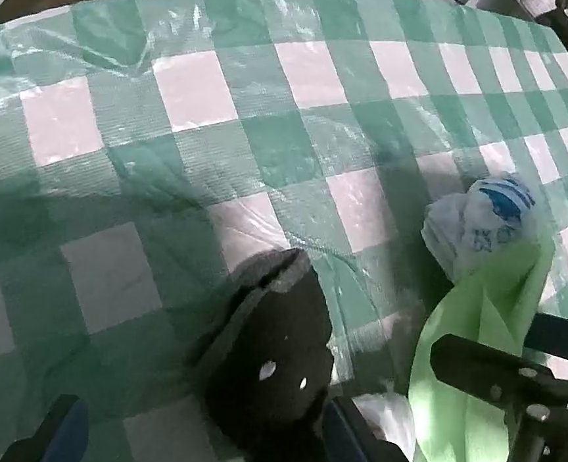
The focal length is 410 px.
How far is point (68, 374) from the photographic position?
0.118 metres

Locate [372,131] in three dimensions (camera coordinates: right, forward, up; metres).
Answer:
(0.046, 0.197, 0.051)

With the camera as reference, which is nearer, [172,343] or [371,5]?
[172,343]

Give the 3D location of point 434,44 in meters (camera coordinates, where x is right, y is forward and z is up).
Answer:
(0.100, 0.228, 0.121)

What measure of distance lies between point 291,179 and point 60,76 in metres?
0.108

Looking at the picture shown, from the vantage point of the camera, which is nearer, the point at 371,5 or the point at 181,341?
the point at 181,341

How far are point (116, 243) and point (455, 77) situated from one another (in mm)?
225

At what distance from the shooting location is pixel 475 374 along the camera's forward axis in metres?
0.124

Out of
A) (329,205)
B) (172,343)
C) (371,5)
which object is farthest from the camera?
(371,5)

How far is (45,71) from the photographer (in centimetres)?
13.8

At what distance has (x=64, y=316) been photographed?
0.405 feet

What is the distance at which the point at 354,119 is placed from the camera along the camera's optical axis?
0.636 ft

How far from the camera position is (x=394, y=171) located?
197mm

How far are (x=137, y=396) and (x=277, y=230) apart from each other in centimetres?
8.5

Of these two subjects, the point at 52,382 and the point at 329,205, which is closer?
the point at 52,382

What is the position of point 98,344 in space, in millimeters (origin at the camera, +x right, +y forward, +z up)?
(-64, 126, -39)

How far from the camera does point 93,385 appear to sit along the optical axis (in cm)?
12.0

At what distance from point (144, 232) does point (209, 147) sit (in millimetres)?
45

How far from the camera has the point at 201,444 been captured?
0.130 m

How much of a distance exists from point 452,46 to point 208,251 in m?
0.215

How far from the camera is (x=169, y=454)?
0.406 ft

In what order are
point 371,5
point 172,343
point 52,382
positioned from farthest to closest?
point 371,5, point 172,343, point 52,382

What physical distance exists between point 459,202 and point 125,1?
0.562ft
